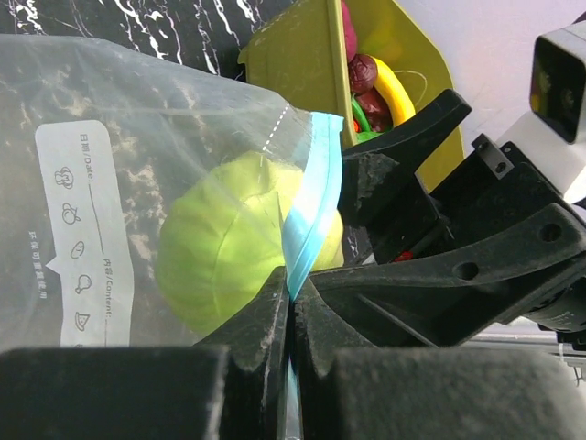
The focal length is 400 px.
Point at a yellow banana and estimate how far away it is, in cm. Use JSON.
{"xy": [387, 84], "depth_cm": 62.7}
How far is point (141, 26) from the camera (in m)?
0.407
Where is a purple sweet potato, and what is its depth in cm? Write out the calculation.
Location: (363, 71)
Edges: (362, 54), (362, 93)
Size in pixels = 93 - 54 = 39 px
True size ≈ 5.6 cm
Depth = focal length × true size / size in pixels = 400 × 5.6 / 39 = 57.4 cm
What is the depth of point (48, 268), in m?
0.311
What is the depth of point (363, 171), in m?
0.233
